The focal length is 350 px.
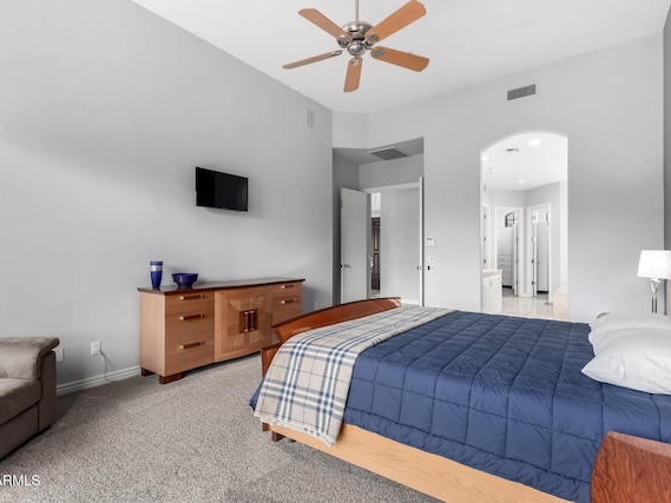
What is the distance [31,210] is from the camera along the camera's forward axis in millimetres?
2594

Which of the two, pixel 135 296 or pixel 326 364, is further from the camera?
pixel 135 296

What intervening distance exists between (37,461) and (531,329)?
9.87ft

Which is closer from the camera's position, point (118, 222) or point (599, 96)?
point (118, 222)

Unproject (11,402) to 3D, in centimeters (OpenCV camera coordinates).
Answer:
(-173, 81, 187)

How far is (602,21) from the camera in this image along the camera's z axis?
11.2 ft

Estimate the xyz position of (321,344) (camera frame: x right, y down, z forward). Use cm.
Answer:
(-8, 50, 191)

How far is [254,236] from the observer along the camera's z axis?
433 centimetres

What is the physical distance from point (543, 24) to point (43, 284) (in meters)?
4.95

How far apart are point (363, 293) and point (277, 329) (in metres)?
4.25

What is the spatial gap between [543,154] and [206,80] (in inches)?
226

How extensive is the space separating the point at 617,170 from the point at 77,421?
208 inches

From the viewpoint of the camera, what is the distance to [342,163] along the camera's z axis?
6.32m

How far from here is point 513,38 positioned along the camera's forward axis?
365 cm

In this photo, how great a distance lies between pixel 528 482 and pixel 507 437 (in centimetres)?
16

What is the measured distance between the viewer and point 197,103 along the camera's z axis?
369 centimetres

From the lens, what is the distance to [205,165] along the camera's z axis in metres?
3.79

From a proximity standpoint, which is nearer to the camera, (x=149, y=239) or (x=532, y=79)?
(x=149, y=239)

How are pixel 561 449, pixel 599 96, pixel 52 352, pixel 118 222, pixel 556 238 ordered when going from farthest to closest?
pixel 556 238 > pixel 599 96 > pixel 118 222 > pixel 52 352 > pixel 561 449

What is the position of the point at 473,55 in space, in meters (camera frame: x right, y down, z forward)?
(1.55, -2.20, 3.98)

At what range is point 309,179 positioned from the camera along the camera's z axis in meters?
5.17

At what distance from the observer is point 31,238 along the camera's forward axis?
2.60 metres

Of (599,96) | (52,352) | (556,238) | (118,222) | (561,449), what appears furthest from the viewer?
(556,238)
